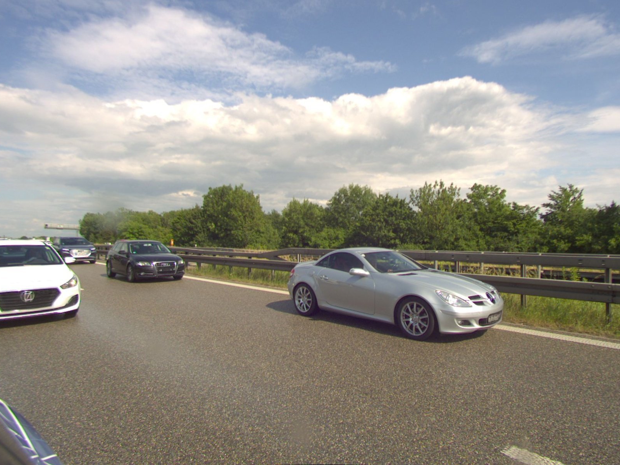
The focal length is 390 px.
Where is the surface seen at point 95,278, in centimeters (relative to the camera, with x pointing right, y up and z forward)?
(-811, -170, 1499)

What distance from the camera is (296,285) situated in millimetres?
7397

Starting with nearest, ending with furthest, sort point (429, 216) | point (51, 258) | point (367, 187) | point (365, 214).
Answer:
point (51, 258) → point (429, 216) → point (365, 214) → point (367, 187)

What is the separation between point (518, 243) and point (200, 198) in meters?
55.8

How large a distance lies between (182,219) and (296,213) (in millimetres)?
35806

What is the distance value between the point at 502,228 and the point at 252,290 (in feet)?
104

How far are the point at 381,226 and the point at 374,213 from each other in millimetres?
1635

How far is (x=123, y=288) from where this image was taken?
11899 millimetres

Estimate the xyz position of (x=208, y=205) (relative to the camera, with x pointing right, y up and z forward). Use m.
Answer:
(-18.20, 4.67, 70.17)

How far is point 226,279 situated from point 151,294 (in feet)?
13.2

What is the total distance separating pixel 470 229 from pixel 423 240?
458 centimetres

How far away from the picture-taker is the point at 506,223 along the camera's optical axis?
33.0 meters

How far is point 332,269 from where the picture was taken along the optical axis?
653 cm

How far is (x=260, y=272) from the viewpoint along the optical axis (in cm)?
1388

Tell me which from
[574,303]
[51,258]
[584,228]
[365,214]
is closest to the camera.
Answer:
[574,303]

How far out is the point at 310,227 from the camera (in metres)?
53.6

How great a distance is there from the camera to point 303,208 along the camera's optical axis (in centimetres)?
5205

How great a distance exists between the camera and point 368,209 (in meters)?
40.3

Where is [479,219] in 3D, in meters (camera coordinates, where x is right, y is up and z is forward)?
(16.54, 1.24, 37.22)

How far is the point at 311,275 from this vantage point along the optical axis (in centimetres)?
706

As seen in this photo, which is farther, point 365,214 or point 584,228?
point 365,214

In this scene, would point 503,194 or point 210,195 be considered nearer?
point 503,194

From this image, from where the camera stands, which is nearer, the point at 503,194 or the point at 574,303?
the point at 574,303
